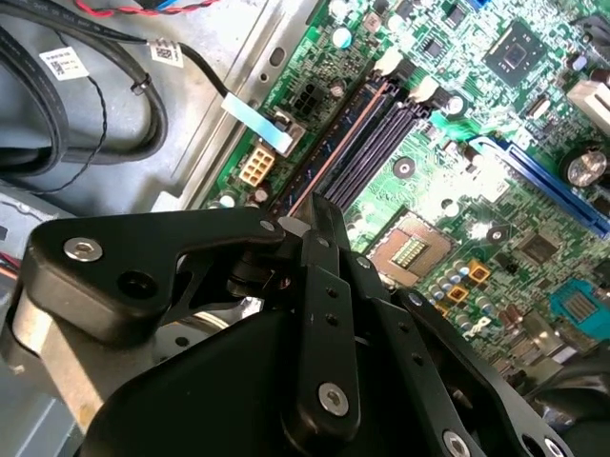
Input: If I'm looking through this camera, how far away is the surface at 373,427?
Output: 6.8 cm.
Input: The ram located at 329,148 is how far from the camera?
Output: 17.1 cm.
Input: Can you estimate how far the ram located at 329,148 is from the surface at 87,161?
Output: 12.6 cm.
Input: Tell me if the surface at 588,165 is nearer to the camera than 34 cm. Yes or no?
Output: Yes.
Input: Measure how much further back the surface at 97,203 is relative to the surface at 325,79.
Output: 4.1 cm.
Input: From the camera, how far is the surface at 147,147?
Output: 20.0 cm.
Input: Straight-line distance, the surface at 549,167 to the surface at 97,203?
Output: 25.8 cm.
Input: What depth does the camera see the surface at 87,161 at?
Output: 19.4 cm.
